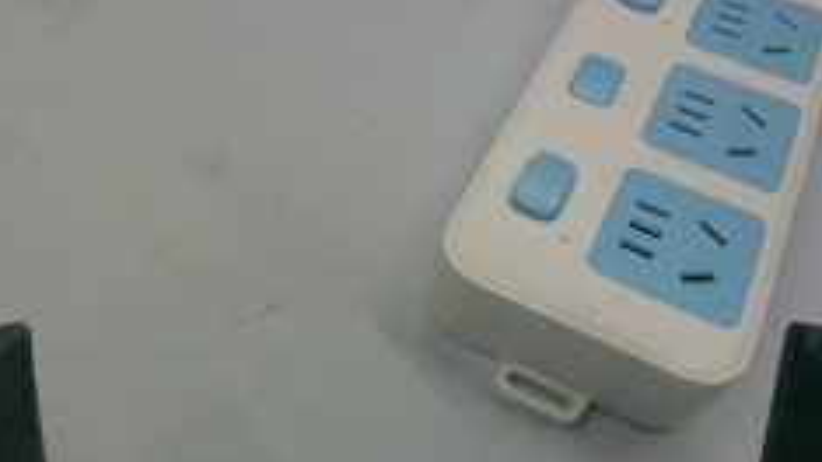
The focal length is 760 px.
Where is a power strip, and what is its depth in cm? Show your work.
Location: (617, 229)
Opposite edges: (500, 130), (789, 213)
Span in pixels = √((789 − 500)² + (213 − 130)²) = 301 px
Actual span ≈ 7.0 cm
Distance = focal length × actual span / span in pixels = 760 × 7.0 / 301 = 17.7 cm
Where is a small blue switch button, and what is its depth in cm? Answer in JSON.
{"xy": [540, 194], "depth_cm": 17.6}
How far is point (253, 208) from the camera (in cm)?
21.0
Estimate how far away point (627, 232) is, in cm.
17.3
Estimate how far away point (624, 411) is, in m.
0.17
